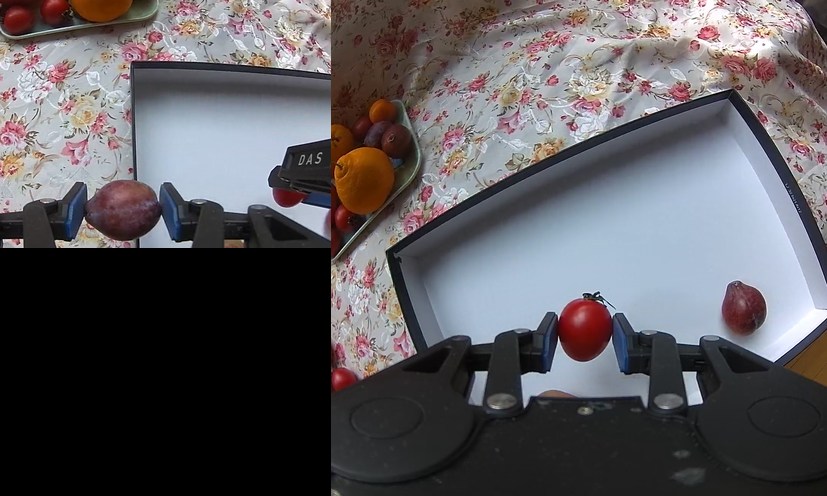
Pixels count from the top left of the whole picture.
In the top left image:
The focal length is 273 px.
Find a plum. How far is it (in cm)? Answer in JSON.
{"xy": [123, 210], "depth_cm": 11.4}
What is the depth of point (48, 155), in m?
0.25
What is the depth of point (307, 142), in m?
0.26
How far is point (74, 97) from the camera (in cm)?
26.6
